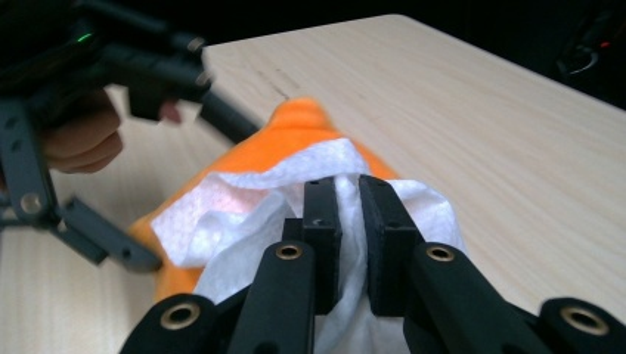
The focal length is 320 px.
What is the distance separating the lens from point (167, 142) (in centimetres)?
30.6

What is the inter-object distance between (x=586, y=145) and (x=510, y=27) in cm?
129.4

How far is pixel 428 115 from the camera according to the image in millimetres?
355

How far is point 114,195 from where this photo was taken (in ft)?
0.838

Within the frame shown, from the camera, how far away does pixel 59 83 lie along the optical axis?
14.5 centimetres

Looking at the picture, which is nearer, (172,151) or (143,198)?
(143,198)

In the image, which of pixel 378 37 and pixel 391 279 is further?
pixel 378 37

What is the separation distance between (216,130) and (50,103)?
7.3 cm

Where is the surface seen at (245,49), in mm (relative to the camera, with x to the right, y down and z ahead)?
(-98, -188, 471)

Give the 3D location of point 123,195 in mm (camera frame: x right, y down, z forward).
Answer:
(-152, 15, 256)

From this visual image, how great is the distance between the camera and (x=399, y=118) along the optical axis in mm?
349

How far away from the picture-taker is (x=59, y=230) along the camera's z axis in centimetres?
12.2

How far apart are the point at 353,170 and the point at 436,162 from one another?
215mm

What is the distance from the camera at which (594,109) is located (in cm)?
37.7

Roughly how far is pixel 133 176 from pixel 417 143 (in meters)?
0.261

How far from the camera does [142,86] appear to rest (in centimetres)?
16.4

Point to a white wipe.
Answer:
[244, 214]

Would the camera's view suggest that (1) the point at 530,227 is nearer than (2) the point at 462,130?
Yes
